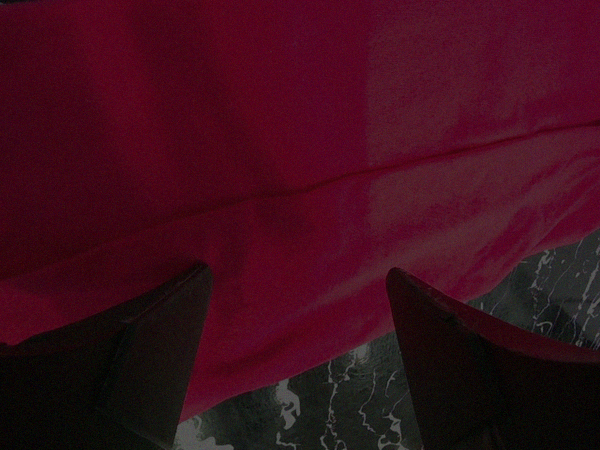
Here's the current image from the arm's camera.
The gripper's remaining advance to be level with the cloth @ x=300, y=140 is 36 mm.
